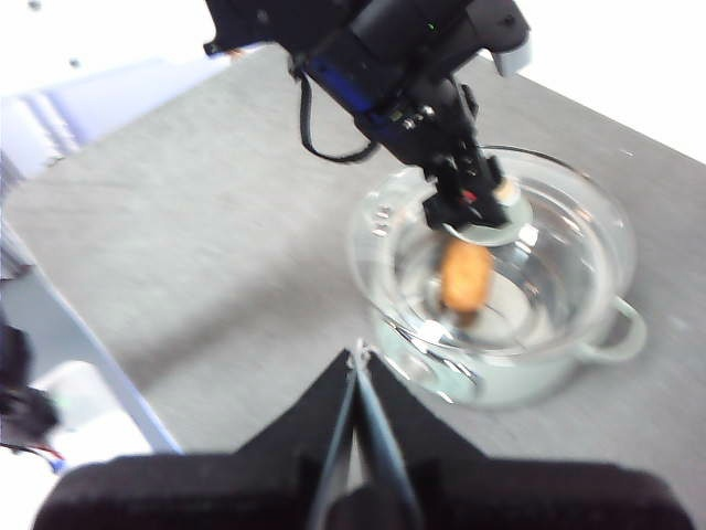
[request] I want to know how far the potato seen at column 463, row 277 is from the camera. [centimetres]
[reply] I'd estimate 52.3cm.
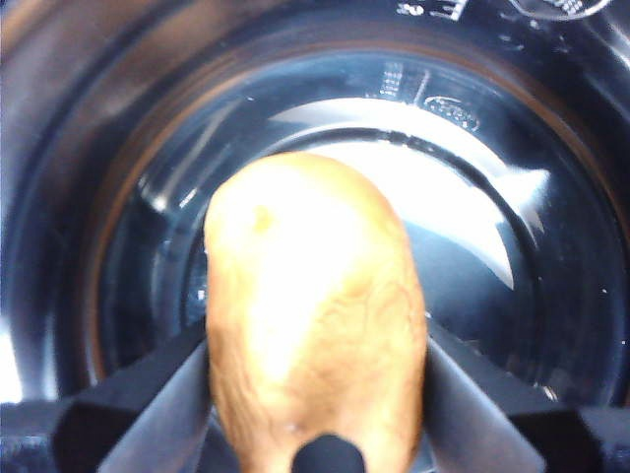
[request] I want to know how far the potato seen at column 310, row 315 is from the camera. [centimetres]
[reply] I'd estimate 8.1cm.
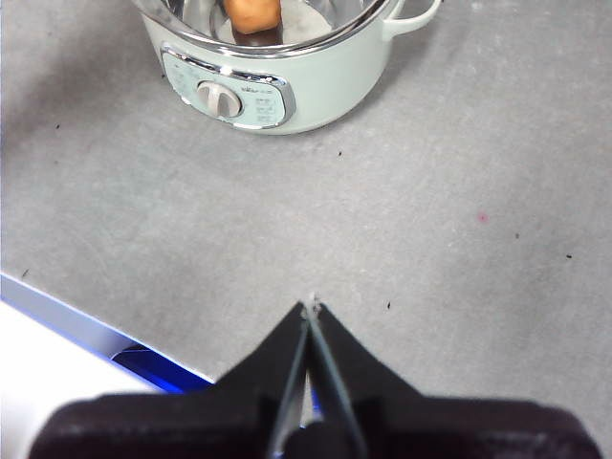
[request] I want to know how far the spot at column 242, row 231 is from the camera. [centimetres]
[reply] I'd estimate 43.1cm.
